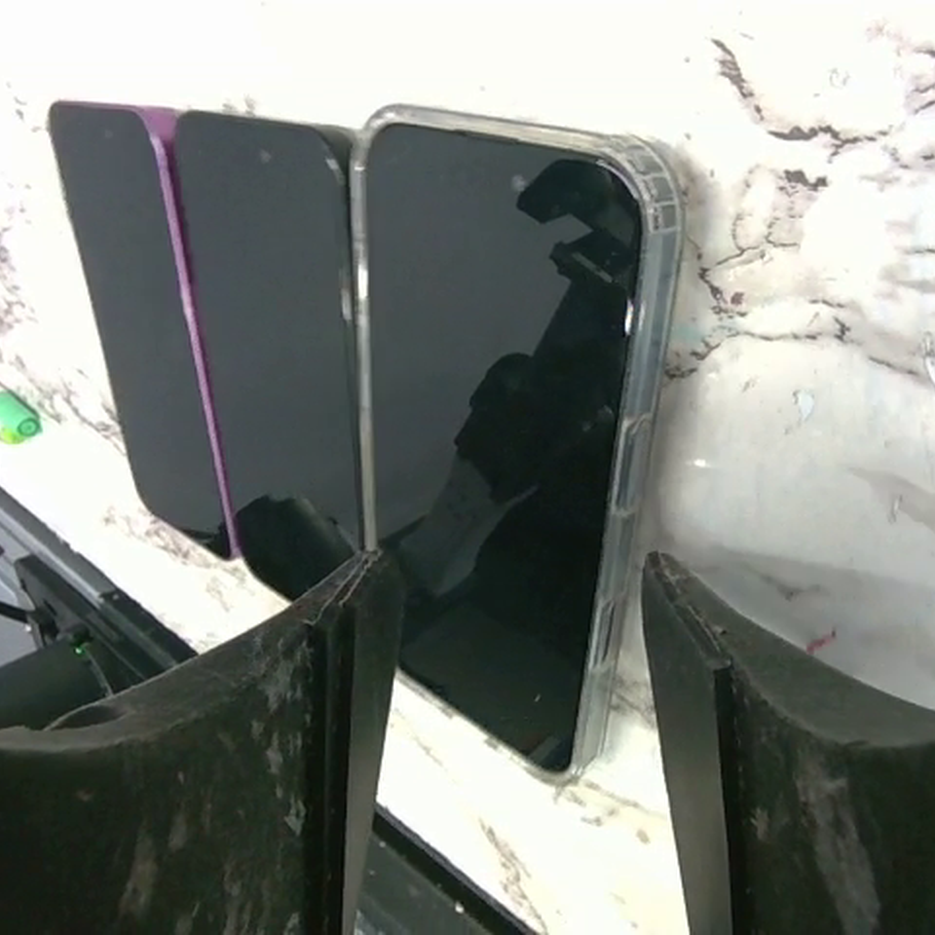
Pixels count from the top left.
Question: How far forward is the phone at (517, 248), measured from the fingertips along where the gripper points?
A: 0.9 in
B: 0.5 in
C: 1.6 in
D: 2.9 in
Answer: C

Question: Can you confirm the jaws are lined up with the phone at (517, 248) to within 0.7 in?
A: Yes
B: No
Answer: B

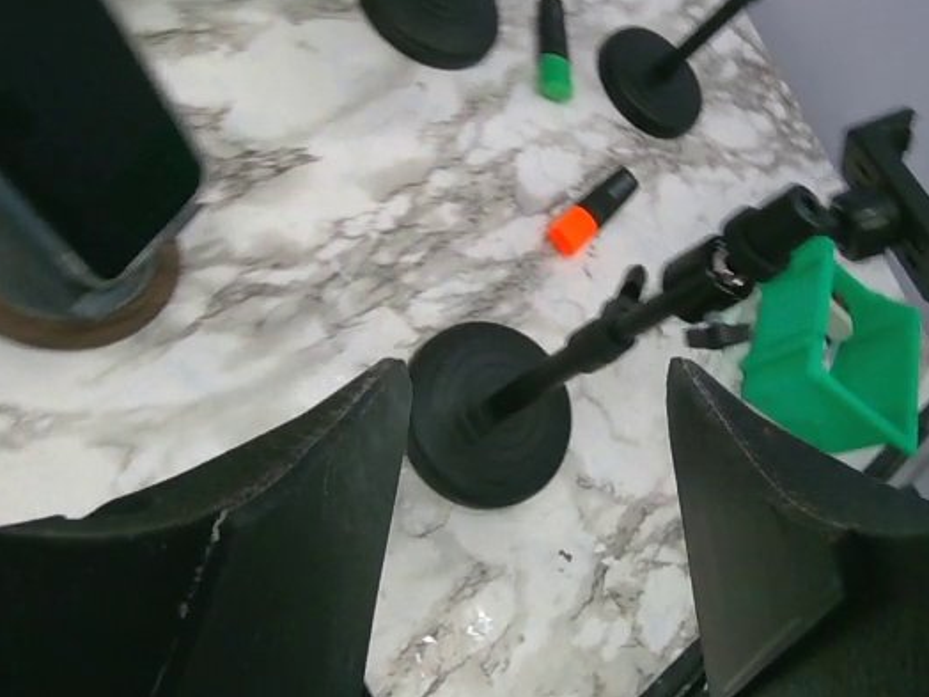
Question: How far forward is the phone at (96, 153), measured from the fingertips along where the gripper points?
A: 3.1 in
B: 4.9 in
Answer: B

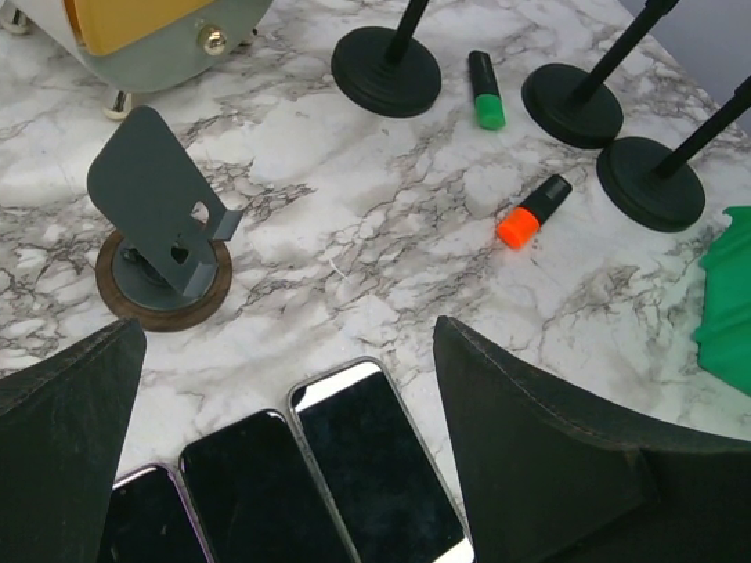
Question: How far forward is the brown disc at (152, 320), measured from the fingertips along where the gripper points?
A: 4.8 in
B: 13.4 in
C: 8.0 in
Answer: A

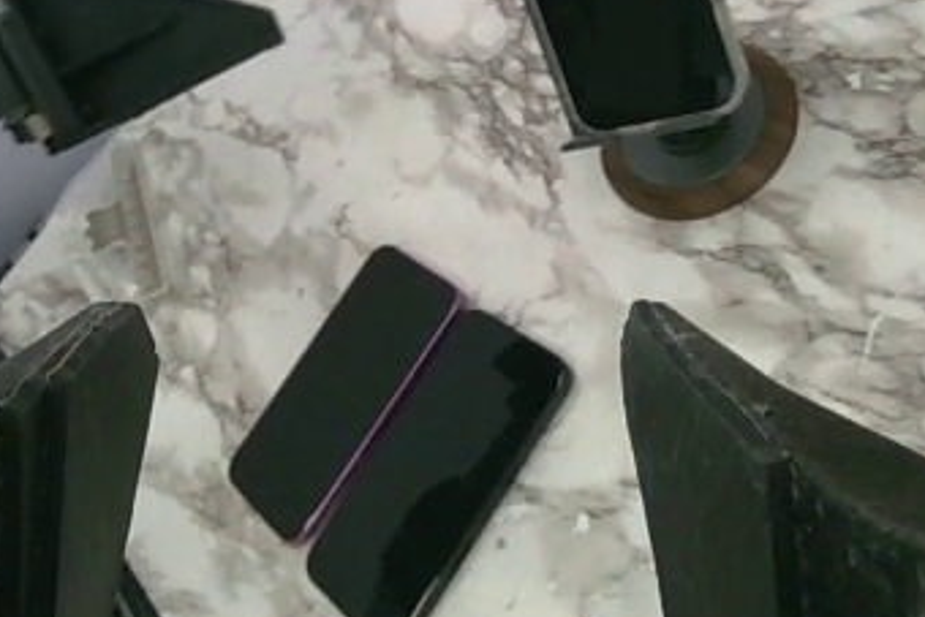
Question: How far forward is the phone at (431, 479), measured from the fingertips along where the gripper points?
A: 2.3 in
B: 0.5 in
C: 4.9 in
D: 1.1 in
Answer: C

